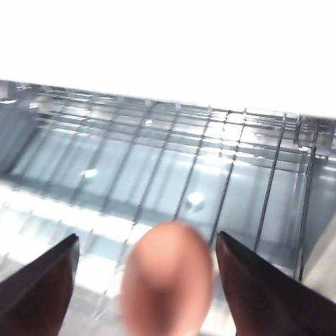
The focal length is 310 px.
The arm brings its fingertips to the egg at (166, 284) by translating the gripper 0.007 meters right, 0.017 meters down and 0.003 meters back.
